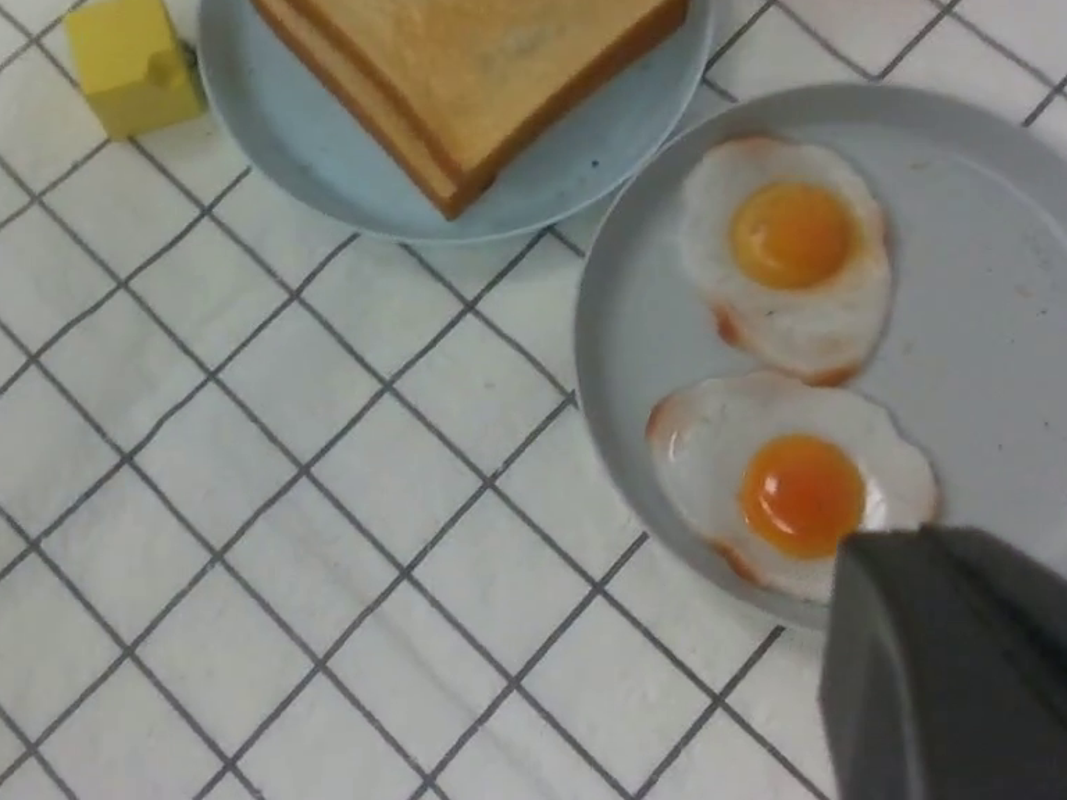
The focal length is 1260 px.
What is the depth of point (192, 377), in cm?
44.0
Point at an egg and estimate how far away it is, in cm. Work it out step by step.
Location: (789, 468)
Edges: (699, 535), (870, 402)
Apparent span = √((870 - 699)² + (535 - 402)²) = 217 px
Physical span ≈ 7.1 cm
Depth = focal length × physical span / apparent span = 1260 × 7.1 / 217 = 41.2 cm
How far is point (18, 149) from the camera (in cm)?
47.6
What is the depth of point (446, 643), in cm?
40.1
